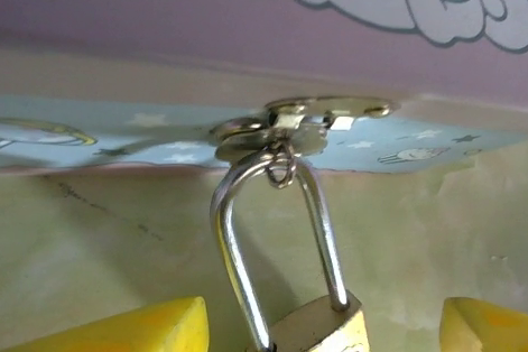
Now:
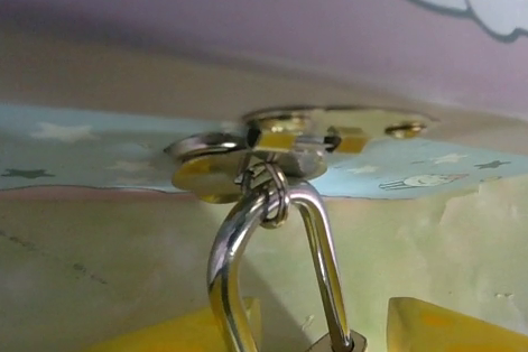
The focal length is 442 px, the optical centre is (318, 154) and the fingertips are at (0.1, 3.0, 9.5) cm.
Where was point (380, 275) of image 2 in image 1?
[384, 238]
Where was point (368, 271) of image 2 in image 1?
[373, 235]
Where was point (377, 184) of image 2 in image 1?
[375, 158]
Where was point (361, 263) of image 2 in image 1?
[368, 229]
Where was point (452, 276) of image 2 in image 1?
[449, 240]
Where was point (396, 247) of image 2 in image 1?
[398, 214]
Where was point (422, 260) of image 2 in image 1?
[421, 226]
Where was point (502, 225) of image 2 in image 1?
[497, 196]
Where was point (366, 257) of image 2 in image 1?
[371, 223]
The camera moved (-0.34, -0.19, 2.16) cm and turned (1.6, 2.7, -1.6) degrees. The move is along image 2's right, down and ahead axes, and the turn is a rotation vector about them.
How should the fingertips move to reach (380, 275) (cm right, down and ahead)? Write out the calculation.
Match in image 1: (384, 238)
Lens distortion: small
With the camera's turn undone = (384, 238) rotated by (-1.6, -2.7, 1.6) degrees = (361, 252)
Parallax in y = 252 - 275 = -23 px
Pixels from centre = 252 - 154 = 98 px
Depth = (focal length × move down - pixels from centre × move ahead) / parallax = (442 × (-0.19) - 98 × 2.16) / (-23) = (-83.98 - 211.68) / (-23) = -295.66 / (-23) = 12.9 cm
Right of the camera = (x - centre x) × depth / focal length = (380 - 318) × 12.9 / 442 = 1.8 cm
Down from the camera = (y - centre y) × depth / focal length = (275 - 154) × 12.9 / 442 = 3.5 cm
From the fingertips = (right, down, depth) - fingertips = (1.8, 3.5, 12.9) - (0.1, 3.0, 9.5) = (1.7, 0.5, 3.4) cm
Between the fingers? no
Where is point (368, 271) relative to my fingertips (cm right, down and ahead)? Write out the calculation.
Match in image 1: (373, 235)
Lens distortion: small
With the camera's turn undone = (373, 235) rotated by (-1.6, -2.7, 1.6) degrees = (350, 249)
Parallax in y = 249 - 271 = -22 px
Pixels from centre = 249 - 154 = 95 px
Depth = (focal length × move down - pixels from centre × move ahead) / parallax = (442 × (-0.19) - 95 × 2.16) / (-22) = (-83.98 - 205.2) / (-22) = -289.18 / (-22) = 13.1 cm
Right of the camera = (x - centre x) × depth / focal length = (368 - 318) × 13.1 / 442 = 1.5 cm
Down from the camera = (y - centre y) × depth / focal length = (271 - 154) × 13.1 / 442 = 3.5 cm
From the fingertips = (right, down, depth) - fingertips = (1.5, 3.5, 13.1) - (0.1, 3.0, 9.5) = (1.4, 0.5, 3.6) cm
Between the fingers? no
